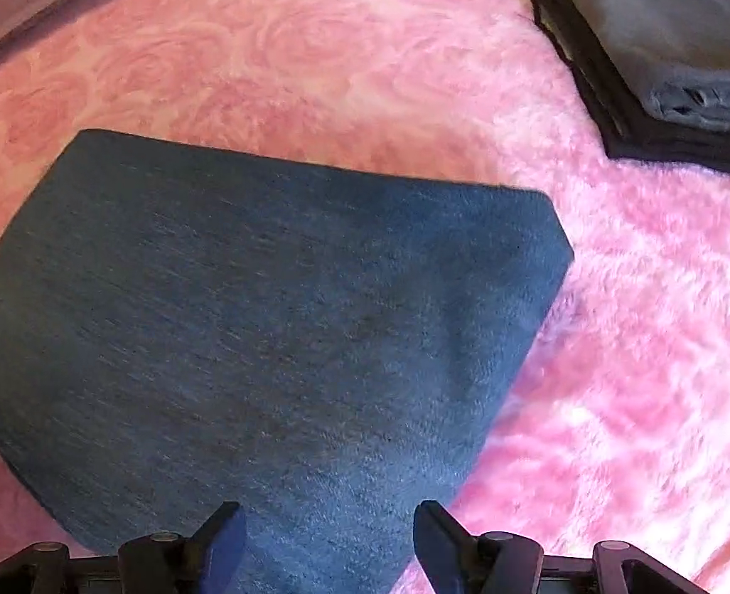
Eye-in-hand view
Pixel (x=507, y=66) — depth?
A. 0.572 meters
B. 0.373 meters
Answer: B.
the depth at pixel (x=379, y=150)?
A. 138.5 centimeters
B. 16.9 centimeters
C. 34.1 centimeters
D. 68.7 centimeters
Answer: C.
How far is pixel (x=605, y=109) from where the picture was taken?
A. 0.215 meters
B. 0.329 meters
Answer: B.
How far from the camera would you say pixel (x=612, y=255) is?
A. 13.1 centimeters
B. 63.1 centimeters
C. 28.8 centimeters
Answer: C.
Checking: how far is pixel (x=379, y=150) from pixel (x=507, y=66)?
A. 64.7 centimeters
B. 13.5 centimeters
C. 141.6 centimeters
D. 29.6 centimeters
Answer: B.
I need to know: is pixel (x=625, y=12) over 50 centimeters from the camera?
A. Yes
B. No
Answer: B.
